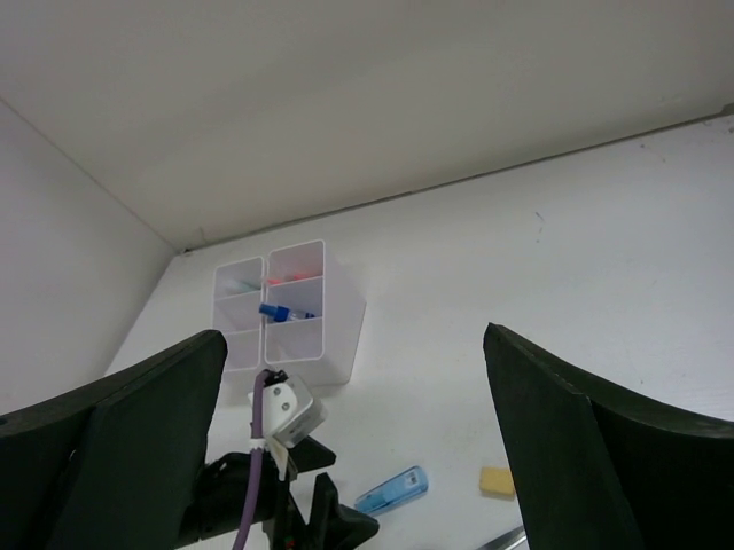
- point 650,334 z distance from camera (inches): 18.5
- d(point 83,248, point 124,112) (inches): 12.0
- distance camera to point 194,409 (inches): 4.8
